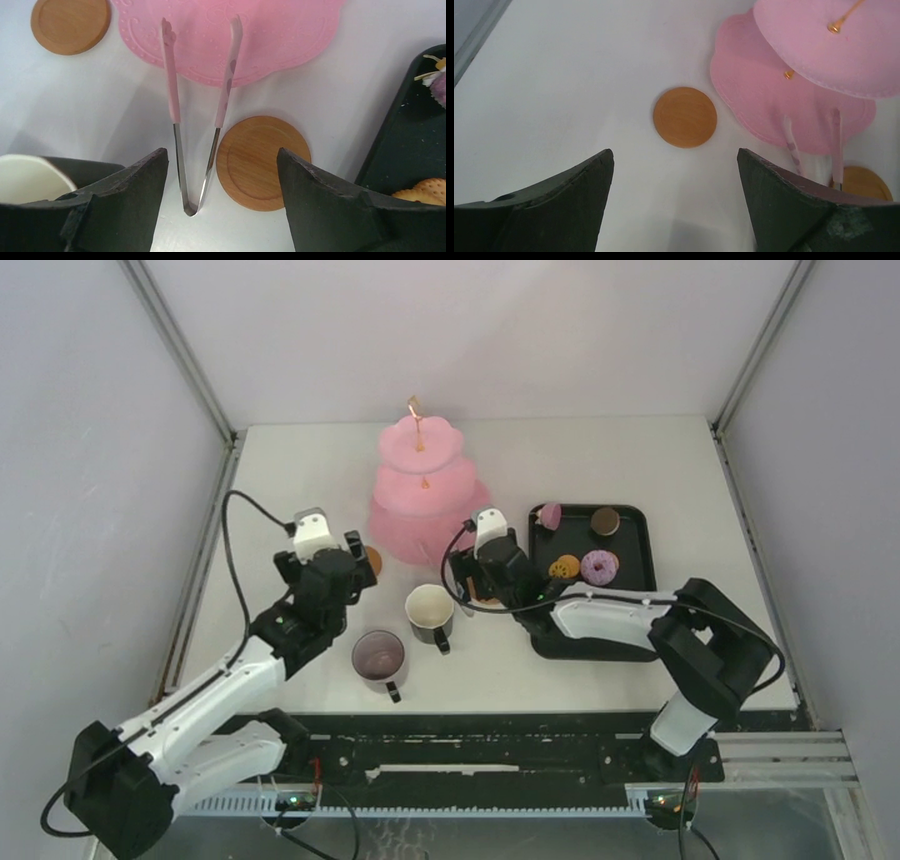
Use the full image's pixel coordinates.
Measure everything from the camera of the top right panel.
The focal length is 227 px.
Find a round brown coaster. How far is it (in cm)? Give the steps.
Pixel: (684, 116)
Opposite edges: (652, 117), (717, 117)
Apparent size = 717 - 652 = 65 px
Actual size: about 9.0 cm
Depth = focal length * actual size / apparent size = 227 * 9.0 / 65 = 31.4 cm
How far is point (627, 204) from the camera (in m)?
0.280
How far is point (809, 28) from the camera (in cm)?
25.8
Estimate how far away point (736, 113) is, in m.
0.315
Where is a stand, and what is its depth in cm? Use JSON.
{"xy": [790, 104], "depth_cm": 33.9}
